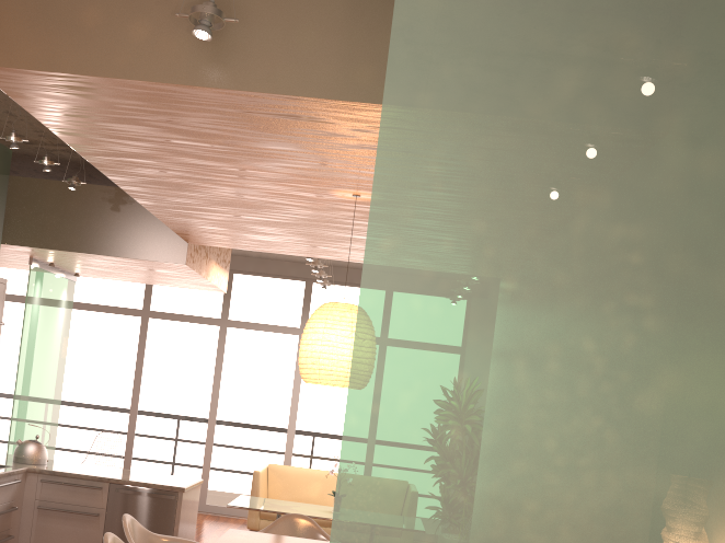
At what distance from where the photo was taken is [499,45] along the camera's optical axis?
256 cm

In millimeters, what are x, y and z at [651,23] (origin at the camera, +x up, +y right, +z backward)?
(614, 720, -2558)

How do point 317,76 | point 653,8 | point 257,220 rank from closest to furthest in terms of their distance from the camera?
point 653,8 < point 317,76 < point 257,220

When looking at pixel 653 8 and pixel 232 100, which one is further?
pixel 232 100

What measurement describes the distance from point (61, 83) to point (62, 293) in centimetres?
622

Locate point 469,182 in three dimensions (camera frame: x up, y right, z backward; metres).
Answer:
(0.22, 0.27, -2.51)

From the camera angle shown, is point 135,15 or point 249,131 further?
point 249,131

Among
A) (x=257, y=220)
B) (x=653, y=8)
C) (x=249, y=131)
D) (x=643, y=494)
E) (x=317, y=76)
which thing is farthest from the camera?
(x=257, y=220)

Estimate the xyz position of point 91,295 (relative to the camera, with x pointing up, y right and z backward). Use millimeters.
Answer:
(-297, -3485, -12301)

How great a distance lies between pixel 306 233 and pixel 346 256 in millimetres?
932

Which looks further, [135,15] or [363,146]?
[363,146]

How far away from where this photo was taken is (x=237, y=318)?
1224 cm

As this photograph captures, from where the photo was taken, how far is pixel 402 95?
100 inches

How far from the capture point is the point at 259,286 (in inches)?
484

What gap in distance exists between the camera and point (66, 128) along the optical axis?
4.50 metres

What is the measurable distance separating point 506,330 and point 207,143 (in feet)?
7.93

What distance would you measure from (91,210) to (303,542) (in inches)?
143

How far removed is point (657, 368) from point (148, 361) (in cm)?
1038

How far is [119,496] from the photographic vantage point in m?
6.93

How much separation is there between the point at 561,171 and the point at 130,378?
34.0ft

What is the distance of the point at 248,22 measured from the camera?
368 cm

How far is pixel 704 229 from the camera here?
2488 mm

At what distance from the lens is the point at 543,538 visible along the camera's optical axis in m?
2.39
